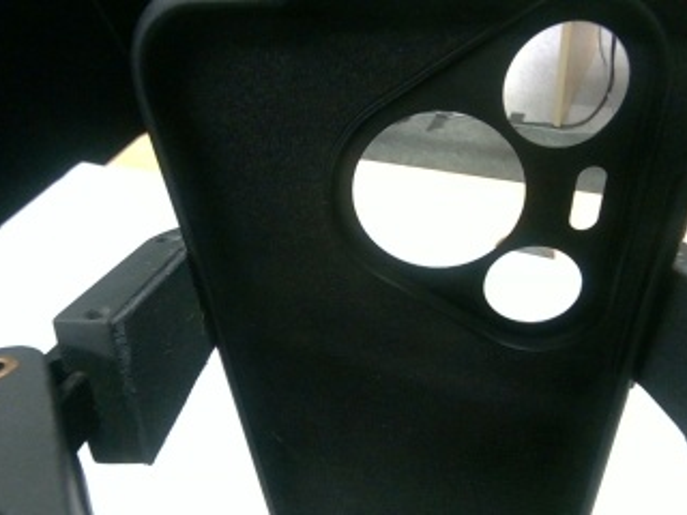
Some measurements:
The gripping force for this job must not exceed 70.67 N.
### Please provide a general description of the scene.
A black phone case with several camera openings is positioned between the dark jaws of a gripper. Behind it lies a brightly lit white surface, while the upper left of the view is very dark. A grey area, a light brown upright piece and a dark cable can be seen through the openings.

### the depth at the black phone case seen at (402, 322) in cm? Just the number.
8.1

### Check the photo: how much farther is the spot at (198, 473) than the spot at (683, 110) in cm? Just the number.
24.3

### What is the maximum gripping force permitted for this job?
70.67 N

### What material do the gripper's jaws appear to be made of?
The jaws appear to be made of hard black plastic.

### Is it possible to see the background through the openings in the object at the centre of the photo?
Yes, the background is visible through the openings.

